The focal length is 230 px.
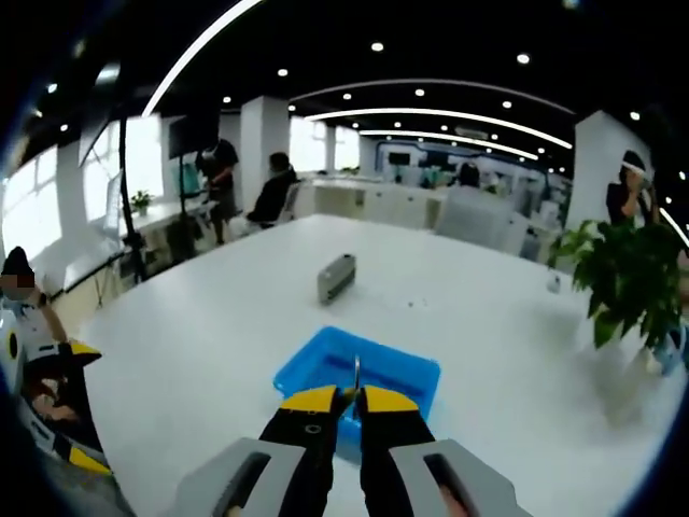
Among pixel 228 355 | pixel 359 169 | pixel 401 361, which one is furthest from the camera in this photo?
pixel 359 169

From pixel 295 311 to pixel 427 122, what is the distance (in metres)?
5.78

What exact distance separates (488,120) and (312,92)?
3201 millimetres

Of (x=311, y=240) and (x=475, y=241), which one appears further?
(x=475, y=241)

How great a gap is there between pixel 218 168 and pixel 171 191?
80.36 inches

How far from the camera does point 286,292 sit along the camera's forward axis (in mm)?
492

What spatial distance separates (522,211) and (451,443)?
3.35m

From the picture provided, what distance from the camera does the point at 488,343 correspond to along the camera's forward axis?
349mm

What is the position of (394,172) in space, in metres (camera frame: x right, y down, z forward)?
(1.153, -2.510, 5.139)

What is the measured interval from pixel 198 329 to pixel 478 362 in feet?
1.65

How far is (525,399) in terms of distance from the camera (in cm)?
22.8

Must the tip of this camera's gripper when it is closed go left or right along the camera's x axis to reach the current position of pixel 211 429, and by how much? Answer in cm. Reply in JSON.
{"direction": "left", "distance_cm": 17.2}

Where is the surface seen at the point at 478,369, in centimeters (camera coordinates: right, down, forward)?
(20.8, 15.1, 29.7)

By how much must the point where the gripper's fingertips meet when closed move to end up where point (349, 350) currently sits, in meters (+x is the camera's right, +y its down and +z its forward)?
(-0.002, 0.044, 0.182)

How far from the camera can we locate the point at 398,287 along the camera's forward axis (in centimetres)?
52.7

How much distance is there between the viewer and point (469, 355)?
327mm

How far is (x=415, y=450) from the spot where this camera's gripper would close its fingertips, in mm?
78

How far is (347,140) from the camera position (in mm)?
5248

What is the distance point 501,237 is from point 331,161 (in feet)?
16.84

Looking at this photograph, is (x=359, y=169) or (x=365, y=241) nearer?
(x=365, y=241)

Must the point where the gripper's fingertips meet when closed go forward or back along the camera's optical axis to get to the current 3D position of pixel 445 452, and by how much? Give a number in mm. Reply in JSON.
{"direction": "back", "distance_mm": 78}

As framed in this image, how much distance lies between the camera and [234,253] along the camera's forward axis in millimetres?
688

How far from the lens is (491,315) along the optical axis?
42.5 cm

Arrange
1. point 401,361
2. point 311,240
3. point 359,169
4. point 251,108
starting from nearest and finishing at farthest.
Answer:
point 401,361 < point 311,240 < point 251,108 < point 359,169

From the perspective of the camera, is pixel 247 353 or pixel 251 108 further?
pixel 251 108

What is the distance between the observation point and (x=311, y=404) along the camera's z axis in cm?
8.1

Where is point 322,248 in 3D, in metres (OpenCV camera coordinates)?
(-0.082, -0.086, 0.733)
